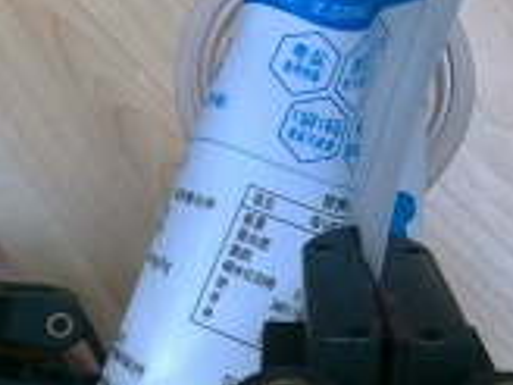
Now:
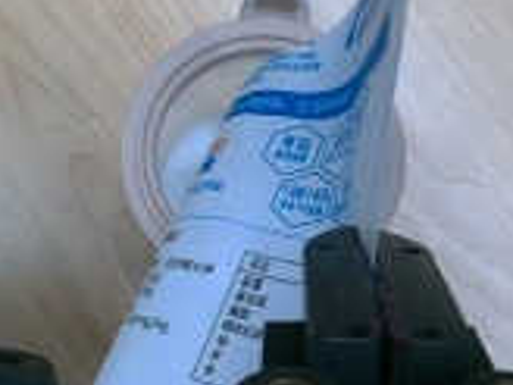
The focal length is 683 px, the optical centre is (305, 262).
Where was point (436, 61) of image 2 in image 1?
[491, 3]
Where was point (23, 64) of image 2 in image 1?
[68, 17]
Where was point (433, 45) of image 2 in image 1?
out of view
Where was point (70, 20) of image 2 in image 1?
out of view
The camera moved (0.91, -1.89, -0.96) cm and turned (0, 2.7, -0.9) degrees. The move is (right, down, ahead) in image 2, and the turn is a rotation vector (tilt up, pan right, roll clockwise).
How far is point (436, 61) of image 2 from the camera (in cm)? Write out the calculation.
In image 1: (491, 3)
Lens distortion: small
With the camera's turn undone = (491, 3) rotated by (0, -2.7, 0.9) degrees = (461, 9)
Shift in y = 9 - 61 = -52 px
Pixels from centre = 9 - 262 = -253 px
Depth = (focal length * move down - pixels from centre * move ahead) / shift = (683 * (-1.89) - (-253) * (-0.96)) / (-52) = (-1290.87 - 242.88) / (-52) = -1533.75 / (-52) = 29.5 cm
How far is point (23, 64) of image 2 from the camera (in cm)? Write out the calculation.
In image 1: (68, 17)
Lens distortion: small
With the camera's turn undone = (68, 17) rotated by (0, -2.7, 0.9) degrees = (35, 9)
Shift in y = 9 - 64 = -55 px
Pixels from centre = 9 - 262 = -253 px
Depth = (focal length * move down - pixels from centre * move ahead) / shift = (683 * (-1.89) - (-253) * (-0.96)) / (-55) = (-1290.87 - 242.88) / (-55) = -1533.75 / (-55) = 27.9 cm
